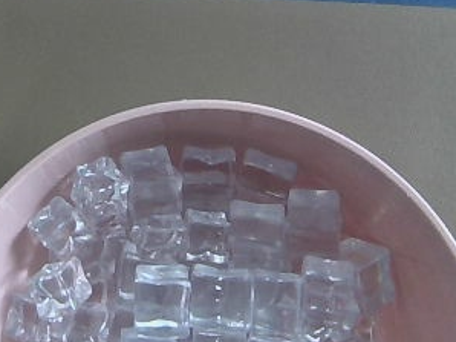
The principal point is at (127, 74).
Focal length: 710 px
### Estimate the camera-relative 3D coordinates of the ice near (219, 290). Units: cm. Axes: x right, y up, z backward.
(3.8, -8.9, -29.2)

